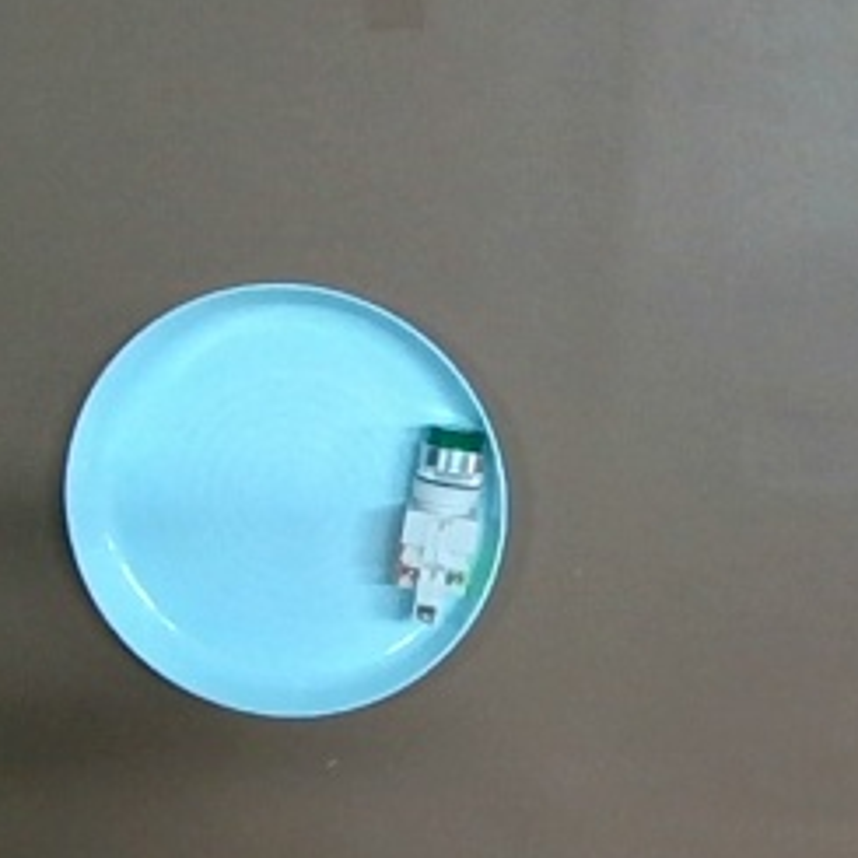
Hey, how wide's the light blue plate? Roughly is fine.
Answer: 0.18 m
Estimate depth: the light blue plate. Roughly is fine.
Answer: 0.58 m
